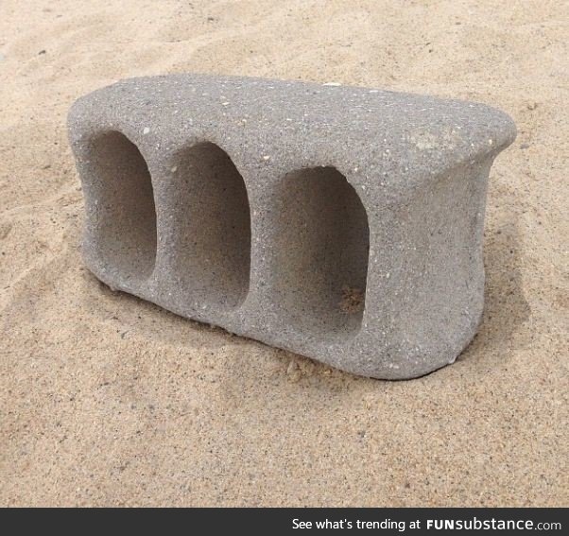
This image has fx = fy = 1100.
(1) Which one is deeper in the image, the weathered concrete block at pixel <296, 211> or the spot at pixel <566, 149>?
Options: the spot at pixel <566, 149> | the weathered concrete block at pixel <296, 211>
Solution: the spot at pixel <566, 149>
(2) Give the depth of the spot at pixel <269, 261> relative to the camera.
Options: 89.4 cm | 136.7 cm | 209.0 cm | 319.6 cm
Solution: 89.4 cm
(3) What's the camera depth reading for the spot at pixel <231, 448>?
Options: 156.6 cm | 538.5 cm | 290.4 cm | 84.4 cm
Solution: 84.4 cm
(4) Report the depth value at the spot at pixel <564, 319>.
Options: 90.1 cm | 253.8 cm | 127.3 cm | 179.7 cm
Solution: 90.1 cm
